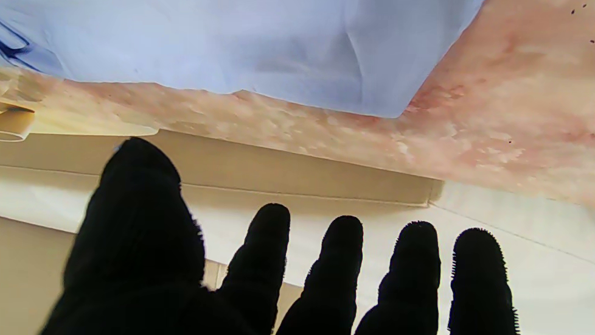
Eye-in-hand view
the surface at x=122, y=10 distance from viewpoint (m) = 0.216
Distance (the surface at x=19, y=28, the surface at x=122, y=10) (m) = 0.137
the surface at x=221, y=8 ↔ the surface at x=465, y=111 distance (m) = 0.162
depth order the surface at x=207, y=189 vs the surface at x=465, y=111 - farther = surface at x=207, y=189
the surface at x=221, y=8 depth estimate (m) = 0.189
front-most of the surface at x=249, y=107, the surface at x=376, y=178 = surface at x=249, y=107
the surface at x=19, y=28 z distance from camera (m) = 0.274
